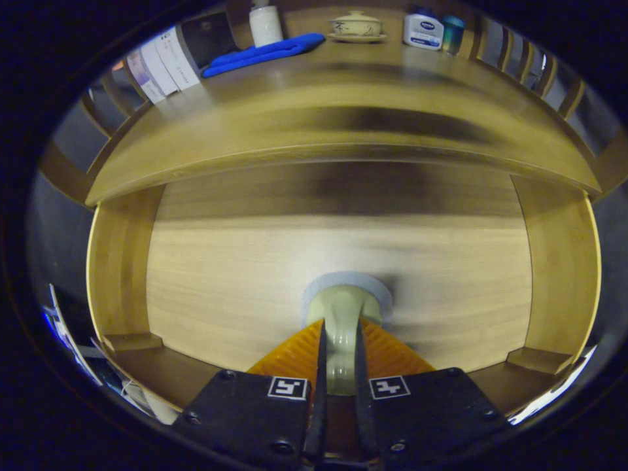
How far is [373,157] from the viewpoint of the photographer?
89mm

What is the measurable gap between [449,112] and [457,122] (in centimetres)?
1.2

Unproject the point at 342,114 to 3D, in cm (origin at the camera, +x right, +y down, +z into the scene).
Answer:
(1.2, -7.4, 9.3)

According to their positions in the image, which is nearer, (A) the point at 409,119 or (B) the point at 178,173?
(A) the point at 409,119

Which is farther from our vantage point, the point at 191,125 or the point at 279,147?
the point at 191,125

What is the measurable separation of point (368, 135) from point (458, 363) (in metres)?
0.234

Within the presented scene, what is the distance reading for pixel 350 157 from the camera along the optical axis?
9.0cm

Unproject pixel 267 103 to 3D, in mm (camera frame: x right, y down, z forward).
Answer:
(-34, -98, 109)

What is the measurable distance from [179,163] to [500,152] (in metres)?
0.189

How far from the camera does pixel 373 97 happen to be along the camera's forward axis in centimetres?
9.7

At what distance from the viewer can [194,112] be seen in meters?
0.134

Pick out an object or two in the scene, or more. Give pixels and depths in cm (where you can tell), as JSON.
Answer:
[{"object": "pale knob", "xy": [342, 314]}, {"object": "tabletop", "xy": [337, 124], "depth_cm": 9.0}, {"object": "blue cloth", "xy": [266, 52]}, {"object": "lidded ceramic bowl", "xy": [355, 27]}, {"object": "white bottle", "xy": [264, 23]}, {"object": "teal cup", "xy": [453, 32]}]

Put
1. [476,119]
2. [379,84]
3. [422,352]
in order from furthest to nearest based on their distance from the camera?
[422,352] → [379,84] → [476,119]

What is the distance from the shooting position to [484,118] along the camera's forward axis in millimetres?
81

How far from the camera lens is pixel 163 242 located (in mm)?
233

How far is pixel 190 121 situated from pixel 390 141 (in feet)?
0.528

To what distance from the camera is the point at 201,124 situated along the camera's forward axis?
0.118 m

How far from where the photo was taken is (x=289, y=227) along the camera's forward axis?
0.203 m
